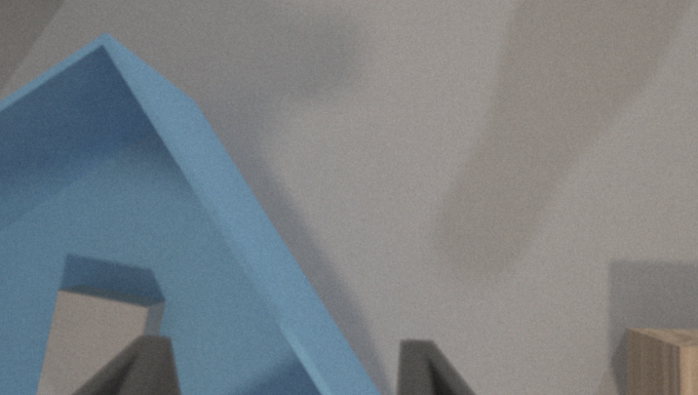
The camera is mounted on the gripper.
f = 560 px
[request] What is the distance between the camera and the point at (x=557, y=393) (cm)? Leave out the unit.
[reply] 19.9
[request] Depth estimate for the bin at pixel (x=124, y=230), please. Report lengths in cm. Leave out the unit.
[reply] 20.5
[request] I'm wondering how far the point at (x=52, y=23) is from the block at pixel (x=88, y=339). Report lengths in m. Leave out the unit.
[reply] 0.121
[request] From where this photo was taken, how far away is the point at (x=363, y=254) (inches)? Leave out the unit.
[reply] 8.1
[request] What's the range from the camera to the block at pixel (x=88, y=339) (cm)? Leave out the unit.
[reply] 18.6
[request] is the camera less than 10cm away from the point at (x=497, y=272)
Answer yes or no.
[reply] no
